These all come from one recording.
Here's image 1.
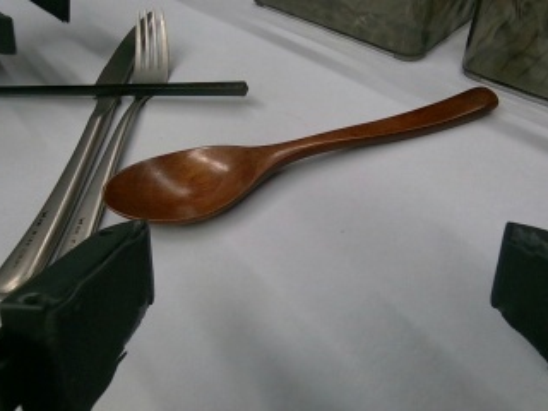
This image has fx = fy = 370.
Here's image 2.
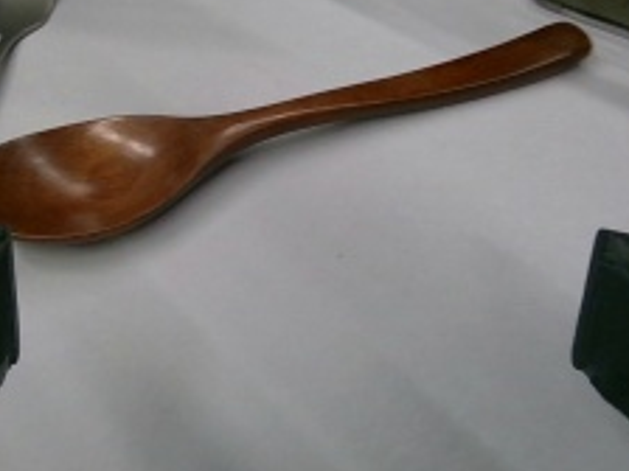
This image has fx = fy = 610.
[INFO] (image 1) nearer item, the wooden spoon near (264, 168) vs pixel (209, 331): pixel (209, 331)
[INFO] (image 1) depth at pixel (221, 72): 22.9 cm
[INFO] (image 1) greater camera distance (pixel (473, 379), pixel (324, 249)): pixel (324, 249)
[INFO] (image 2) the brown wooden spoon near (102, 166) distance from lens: 15.4 cm
